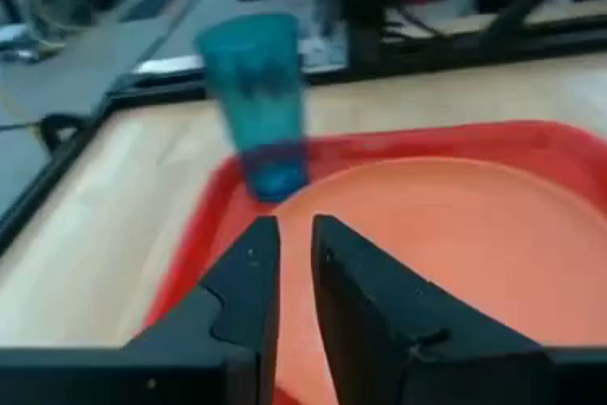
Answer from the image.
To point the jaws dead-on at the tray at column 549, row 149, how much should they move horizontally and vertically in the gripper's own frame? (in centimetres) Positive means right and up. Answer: 25, -10
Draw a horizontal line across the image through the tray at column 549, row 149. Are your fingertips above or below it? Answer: below
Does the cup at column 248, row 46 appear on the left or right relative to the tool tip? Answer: left
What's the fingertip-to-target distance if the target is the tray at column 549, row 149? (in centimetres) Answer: 44
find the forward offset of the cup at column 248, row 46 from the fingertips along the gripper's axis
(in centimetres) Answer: 32
